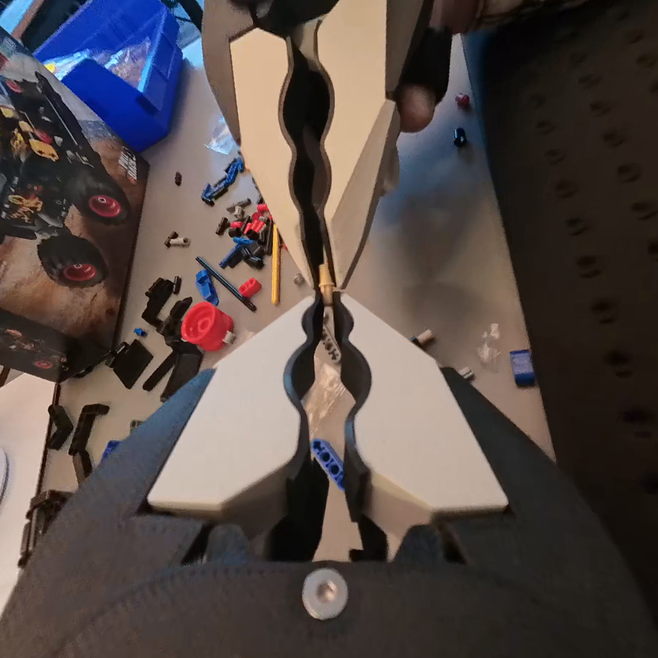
**Question:** So which is further, the surface at x=356, y=235 or the surface at x=272, y=371?
**Answer:** The surface at x=356, y=235

**Question:** Is the surface at x=277, y=493 farther from the camera than the surface at x=104, y=311?
**Answer:** No

**Question:** At what distance from the camera does the surface at x=7, y=340 appear in centimetres? Round it.
**Answer:** 28 centimetres

**Question:** If you measured straight from the surface at x=272, y=371 to the surface at x=104, y=311 with a ruler, what would you get in centimetres? Round it.
**Answer:** 29 centimetres

**Question:** Depth estimate for the surface at x=1, y=46, please. (Unit: centimetres) Round it.
**Answer:** 32 centimetres

**Question:** How far does the camera sit from the surface at x=638, y=623 in centimetres? Round it.
**Answer:** 5 centimetres

